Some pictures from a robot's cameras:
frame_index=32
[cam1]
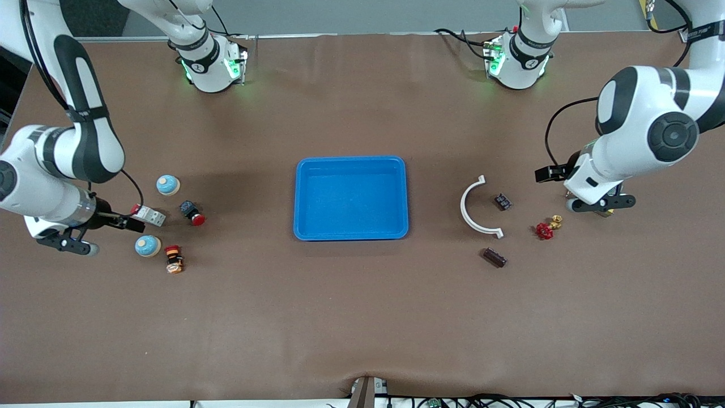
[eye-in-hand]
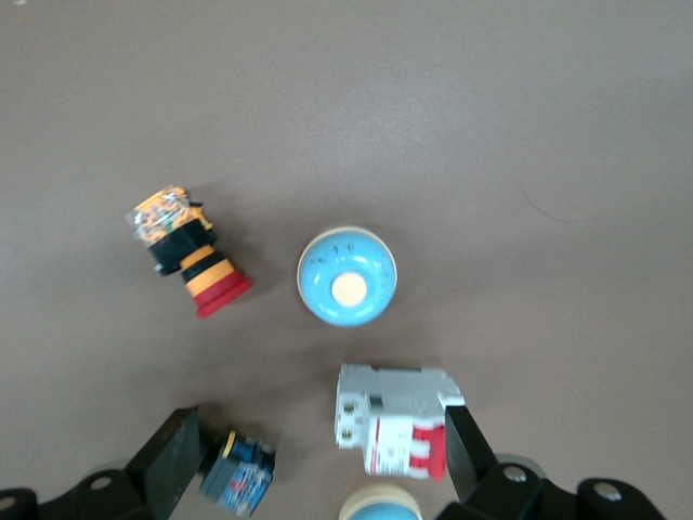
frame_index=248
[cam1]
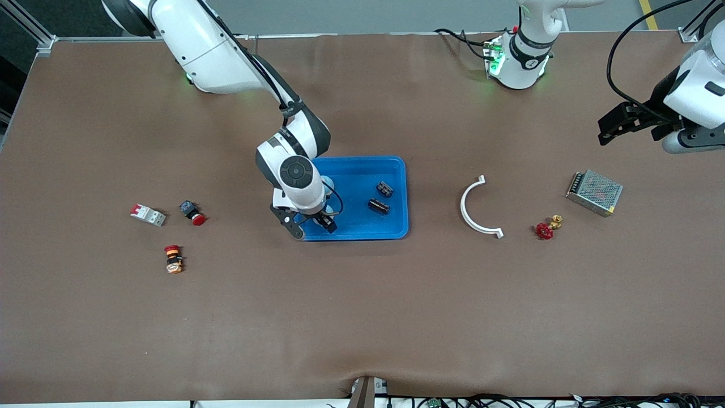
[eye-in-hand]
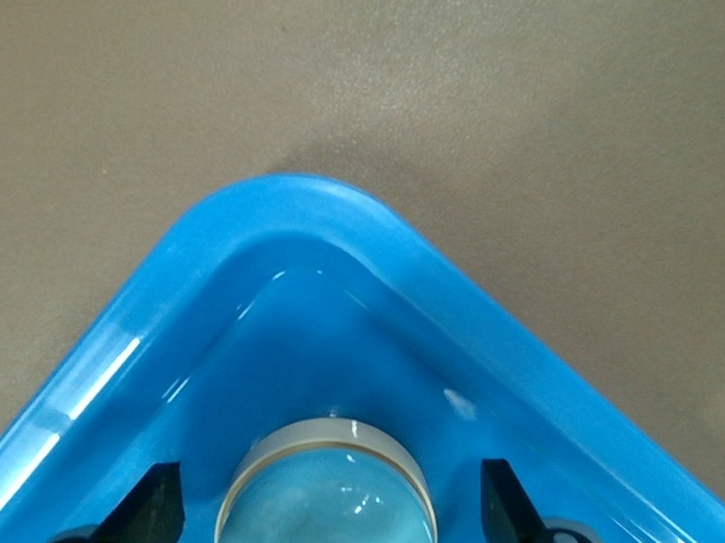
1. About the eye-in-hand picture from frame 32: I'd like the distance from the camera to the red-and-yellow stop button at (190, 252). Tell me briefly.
Around 9.7 inches.
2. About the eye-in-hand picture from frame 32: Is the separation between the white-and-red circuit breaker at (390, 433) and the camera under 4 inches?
no
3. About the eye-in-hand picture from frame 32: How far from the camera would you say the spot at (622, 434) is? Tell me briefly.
Looks like 12.2 inches.
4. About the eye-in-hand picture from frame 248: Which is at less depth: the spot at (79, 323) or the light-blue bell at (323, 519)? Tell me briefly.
The light-blue bell at (323, 519) is the nearer one.
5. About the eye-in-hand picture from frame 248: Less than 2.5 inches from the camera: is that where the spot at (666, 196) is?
no
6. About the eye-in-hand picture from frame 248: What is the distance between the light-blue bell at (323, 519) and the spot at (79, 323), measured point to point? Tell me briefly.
Best guess: 3.6 inches.
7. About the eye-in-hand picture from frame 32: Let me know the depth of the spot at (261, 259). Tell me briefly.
The spot at (261, 259) sits about 10.9 inches away.
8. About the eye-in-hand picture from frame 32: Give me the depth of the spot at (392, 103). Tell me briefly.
Around 10.3 inches.
